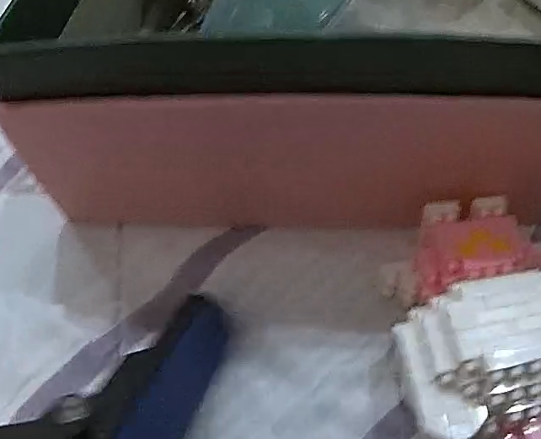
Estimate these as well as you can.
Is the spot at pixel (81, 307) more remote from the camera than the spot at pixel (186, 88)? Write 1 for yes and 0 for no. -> 1
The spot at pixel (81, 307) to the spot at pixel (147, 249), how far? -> approx 2.3 cm
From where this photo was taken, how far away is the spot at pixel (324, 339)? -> The spot at pixel (324, 339) sits about 11.4 cm away.
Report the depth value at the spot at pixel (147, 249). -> Somewhere near 13.1 cm.
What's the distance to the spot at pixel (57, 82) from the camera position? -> Estimated at 9.6 cm.
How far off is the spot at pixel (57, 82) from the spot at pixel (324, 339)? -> My estimate is 7.8 cm.
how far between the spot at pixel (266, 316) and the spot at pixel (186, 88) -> Approximately 5.4 cm.
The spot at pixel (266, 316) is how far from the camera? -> 11.8 cm.
